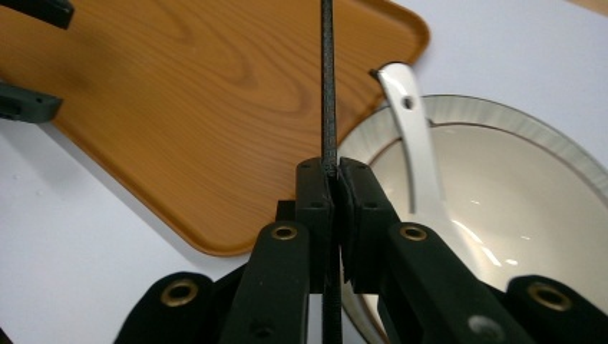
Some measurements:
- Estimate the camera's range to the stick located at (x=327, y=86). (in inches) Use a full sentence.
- The picture puts the stick located at (x=327, y=86) at a depth of 4.2 inches.
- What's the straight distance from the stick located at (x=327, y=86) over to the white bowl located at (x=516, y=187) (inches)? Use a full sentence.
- The white bowl located at (x=516, y=187) lies at a distance from the stick located at (x=327, y=86) of about 4.6 inches.
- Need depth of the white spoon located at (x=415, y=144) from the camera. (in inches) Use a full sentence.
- The distance between the lens and the white spoon located at (x=415, y=144) is 5.5 inches.
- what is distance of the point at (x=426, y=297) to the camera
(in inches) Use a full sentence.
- The point at (x=426, y=297) has a depth from the camera of 2.1 inches.
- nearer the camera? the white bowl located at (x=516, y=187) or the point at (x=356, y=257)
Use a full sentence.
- In the depth comparison of the white bowl located at (x=516, y=187) and the point at (x=356, y=257), the closer one is the point at (x=356, y=257).
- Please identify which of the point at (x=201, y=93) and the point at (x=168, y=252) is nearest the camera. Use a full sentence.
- In the comparison between the point at (x=201, y=93) and the point at (x=168, y=252), the closer to the camera is the point at (x=168, y=252).
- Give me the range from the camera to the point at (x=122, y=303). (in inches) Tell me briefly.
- The point at (x=122, y=303) sits 7.0 inches from the camera.
